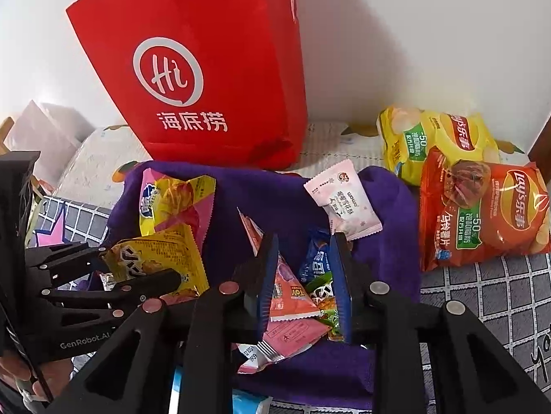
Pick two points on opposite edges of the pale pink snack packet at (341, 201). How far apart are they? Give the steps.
Actual size: about 7.5 cm
Opposite edges: (326, 170), (358, 238)
Apparent size = sqrt((358 - 326)^2 + (238 - 170)^2) = 75 px
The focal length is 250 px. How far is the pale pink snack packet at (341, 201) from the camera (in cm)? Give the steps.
Distance = focal length * actual size / apparent size = 250 * 7.5 / 75 = 25.0 cm
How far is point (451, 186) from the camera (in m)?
0.21
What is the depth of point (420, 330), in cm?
6.0
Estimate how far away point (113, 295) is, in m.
0.11
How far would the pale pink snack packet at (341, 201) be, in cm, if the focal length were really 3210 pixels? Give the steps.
Distance = focal length * actual size / apparent size = 3210 * 7.5 / 75 = 321.0 cm
